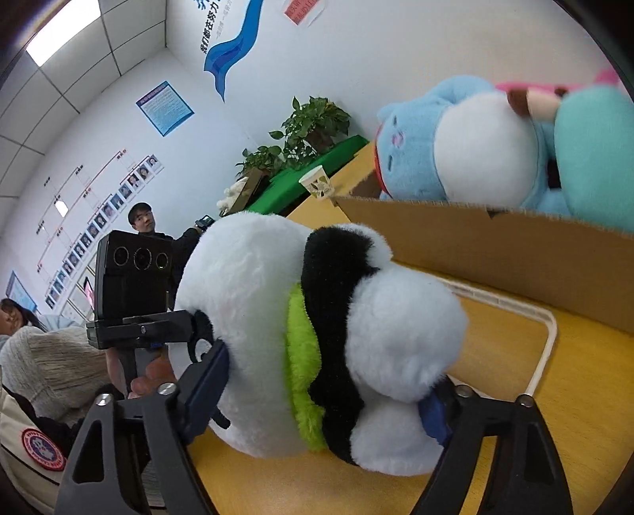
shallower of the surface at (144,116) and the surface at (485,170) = surface at (485,170)
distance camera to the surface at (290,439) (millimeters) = 99
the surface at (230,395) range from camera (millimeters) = 96
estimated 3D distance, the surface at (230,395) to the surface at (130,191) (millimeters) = 2302
